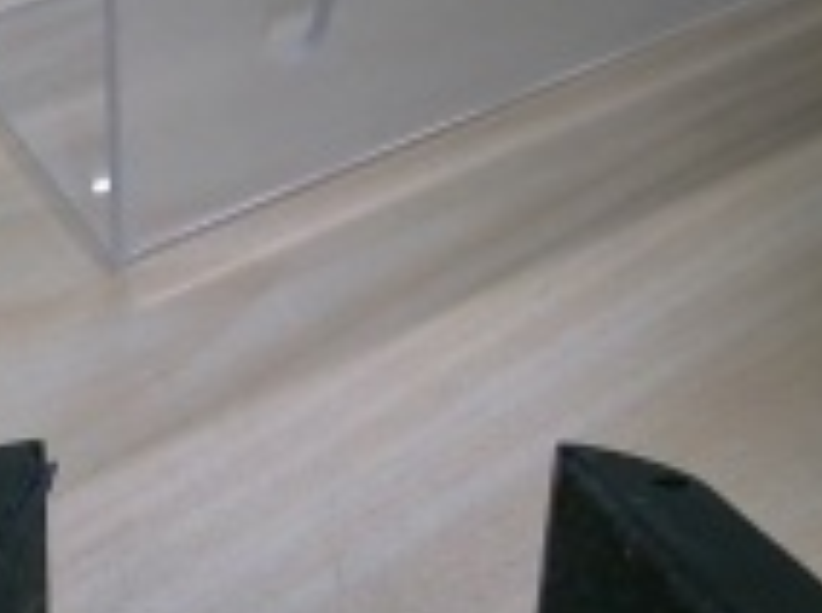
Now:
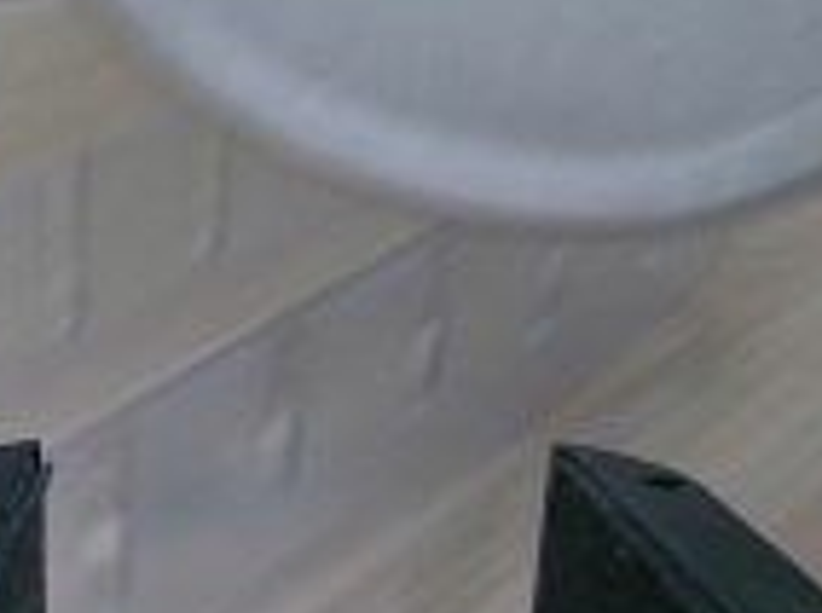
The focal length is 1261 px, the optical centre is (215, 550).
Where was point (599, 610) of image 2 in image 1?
on the gripper
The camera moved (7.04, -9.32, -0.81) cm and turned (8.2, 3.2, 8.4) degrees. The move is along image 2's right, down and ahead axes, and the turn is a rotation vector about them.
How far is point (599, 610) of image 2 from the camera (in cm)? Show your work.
In image 1: it moves with the camera, so can't triangulate
Depth: about 9.7 cm
